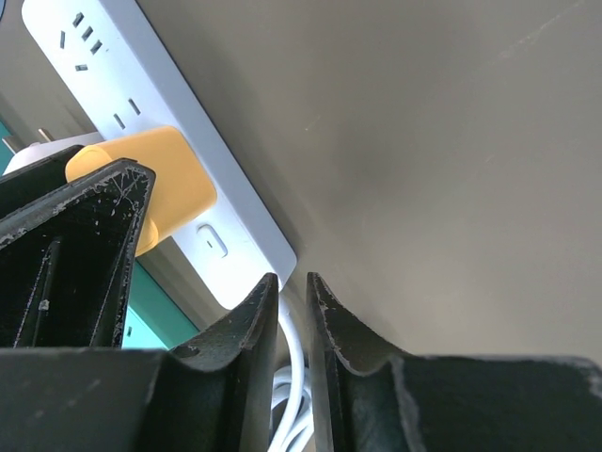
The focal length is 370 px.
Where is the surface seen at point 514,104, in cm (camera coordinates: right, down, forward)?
(8.1, -4.7, 13.9)

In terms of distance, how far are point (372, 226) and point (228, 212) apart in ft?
0.228

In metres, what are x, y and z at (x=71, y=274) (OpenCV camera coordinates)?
(-0.072, 0.014, 0.114)

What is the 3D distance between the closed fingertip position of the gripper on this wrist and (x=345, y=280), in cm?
5.5

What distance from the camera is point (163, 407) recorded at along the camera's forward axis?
3.1 cm

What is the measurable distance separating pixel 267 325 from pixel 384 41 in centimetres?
11.8

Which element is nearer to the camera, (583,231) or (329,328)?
(329,328)

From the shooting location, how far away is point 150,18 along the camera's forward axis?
0.175 m

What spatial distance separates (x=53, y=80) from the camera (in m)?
0.210

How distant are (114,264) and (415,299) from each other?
139 millimetres

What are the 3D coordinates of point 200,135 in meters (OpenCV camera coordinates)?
(-0.046, -0.043, 0.169)

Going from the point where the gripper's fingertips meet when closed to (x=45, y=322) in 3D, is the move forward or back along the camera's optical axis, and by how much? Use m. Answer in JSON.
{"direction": "back", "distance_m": 0.039}

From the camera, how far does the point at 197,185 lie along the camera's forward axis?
0.519ft

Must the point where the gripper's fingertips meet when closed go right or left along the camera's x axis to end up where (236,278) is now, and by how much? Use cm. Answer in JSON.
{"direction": "left", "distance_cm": 2.9}

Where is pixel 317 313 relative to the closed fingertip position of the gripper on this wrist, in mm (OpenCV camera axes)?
(8, 2, -50)

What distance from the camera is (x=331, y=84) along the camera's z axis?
0.521 feet

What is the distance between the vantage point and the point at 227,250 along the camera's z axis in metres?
0.180

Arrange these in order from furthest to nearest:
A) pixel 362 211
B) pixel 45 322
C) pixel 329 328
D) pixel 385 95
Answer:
pixel 362 211
pixel 385 95
pixel 45 322
pixel 329 328

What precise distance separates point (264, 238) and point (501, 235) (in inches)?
4.22

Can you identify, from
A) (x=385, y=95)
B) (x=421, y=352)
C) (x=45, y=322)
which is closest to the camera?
(x=45, y=322)

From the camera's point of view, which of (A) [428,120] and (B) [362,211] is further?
(B) [362,211]

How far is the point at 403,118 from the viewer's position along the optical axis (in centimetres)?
15.4

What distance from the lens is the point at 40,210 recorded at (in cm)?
10.6

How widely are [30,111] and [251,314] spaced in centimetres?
22.3

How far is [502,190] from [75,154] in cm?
16.8

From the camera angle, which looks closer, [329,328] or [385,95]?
[329,328]

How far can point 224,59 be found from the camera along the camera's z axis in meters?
0.171
